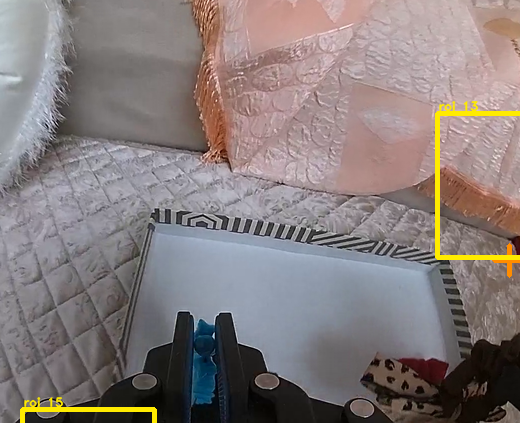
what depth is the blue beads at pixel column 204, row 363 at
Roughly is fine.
0.11 m
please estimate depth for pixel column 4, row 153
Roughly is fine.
0.22 m
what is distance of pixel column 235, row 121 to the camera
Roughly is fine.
0.34 m
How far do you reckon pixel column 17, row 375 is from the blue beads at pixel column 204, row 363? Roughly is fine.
0.19 m
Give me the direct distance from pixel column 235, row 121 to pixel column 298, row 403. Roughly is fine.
0.32 m
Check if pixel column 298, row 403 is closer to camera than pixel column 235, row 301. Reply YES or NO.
YES
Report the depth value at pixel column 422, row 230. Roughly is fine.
0.39 m
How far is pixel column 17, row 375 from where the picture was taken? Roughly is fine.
0.16 m
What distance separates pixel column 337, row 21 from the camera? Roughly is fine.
0.27 m
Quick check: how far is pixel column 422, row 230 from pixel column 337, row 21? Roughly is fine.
0.29 m
